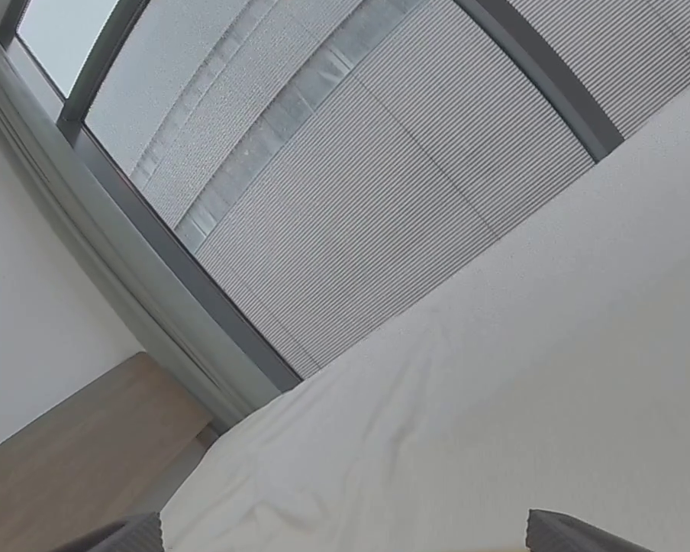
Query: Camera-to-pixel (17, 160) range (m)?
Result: roughly 1.52 m
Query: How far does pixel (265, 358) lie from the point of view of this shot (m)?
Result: roughly 1.58 m
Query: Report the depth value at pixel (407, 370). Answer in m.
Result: roughly 0.62 m
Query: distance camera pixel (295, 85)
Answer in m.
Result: roughly 1.33 m
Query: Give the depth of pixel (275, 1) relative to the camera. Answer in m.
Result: roughly 1.26 m
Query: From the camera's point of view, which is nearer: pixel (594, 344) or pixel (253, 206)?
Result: pixel (594, 344)
